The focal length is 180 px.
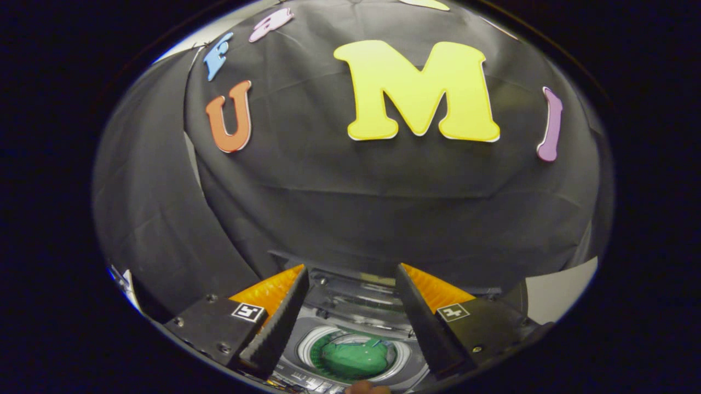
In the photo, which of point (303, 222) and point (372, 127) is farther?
point (303, 222)

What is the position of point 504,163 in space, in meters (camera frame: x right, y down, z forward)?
(0.368, -0.101, 0.309)

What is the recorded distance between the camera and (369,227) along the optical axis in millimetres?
525

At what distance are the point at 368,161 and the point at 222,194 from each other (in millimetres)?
782

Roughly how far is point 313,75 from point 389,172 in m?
0.347

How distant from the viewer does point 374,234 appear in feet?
1.742

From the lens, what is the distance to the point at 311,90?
0.348 metres

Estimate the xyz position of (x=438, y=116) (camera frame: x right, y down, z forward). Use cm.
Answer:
(17.9, -20.3, 30.8)

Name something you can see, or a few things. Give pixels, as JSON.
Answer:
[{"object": "washer", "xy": [307, 342]}, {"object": "lid", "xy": [356, 298]}]

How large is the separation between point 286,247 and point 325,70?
2.590 ft

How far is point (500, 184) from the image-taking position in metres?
0.338

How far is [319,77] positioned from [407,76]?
210mm

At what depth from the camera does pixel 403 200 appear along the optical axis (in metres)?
0.446

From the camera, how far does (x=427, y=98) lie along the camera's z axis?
28.9 centimetres

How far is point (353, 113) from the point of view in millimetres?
360

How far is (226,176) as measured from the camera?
2.033ft

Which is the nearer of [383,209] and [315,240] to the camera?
[383,209]

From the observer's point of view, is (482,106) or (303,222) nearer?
(482,106)
